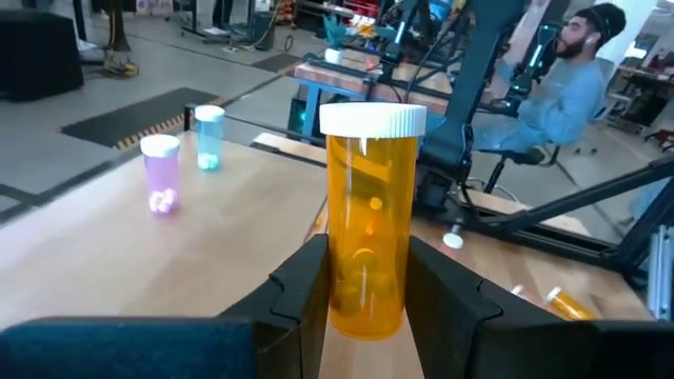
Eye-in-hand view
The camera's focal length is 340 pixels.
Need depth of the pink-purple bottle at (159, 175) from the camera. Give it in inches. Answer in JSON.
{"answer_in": 10.3}
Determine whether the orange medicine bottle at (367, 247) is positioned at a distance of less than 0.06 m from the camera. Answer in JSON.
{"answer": false}
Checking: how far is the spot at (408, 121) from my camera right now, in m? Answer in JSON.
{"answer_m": 0.082}
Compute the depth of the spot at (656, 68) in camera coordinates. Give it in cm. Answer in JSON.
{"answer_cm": 403.3}
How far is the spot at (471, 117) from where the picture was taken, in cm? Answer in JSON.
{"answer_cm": 58.2}
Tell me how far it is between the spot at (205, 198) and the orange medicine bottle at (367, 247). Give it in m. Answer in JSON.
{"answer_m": 0.256}
